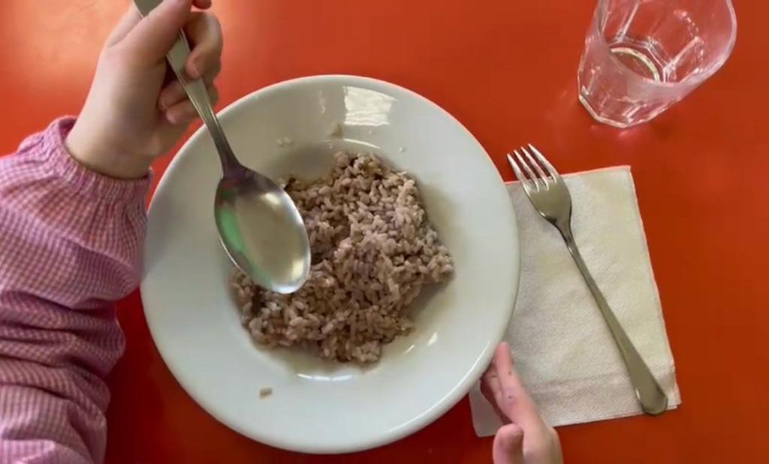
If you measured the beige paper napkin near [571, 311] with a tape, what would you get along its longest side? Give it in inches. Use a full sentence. Taking its longest dimension, the beige paper napkin near [571, 311] measures about 6.1 inches.
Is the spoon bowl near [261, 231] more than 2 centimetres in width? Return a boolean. true
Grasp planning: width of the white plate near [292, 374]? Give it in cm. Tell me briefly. Width-wise, the white plate near [292, 374] comes in at 22.2 centimetres.
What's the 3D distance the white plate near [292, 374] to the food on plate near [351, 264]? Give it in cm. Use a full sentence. A string stretched from the white plate near [292, 374] to the food on plate near [351, 264] would measure 7.2 centimetres.
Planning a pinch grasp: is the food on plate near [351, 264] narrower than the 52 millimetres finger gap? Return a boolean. false
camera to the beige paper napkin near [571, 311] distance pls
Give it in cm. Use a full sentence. The beige paper napkin near [571, 311] lies at roughly 68.4 centimetres from the camera.
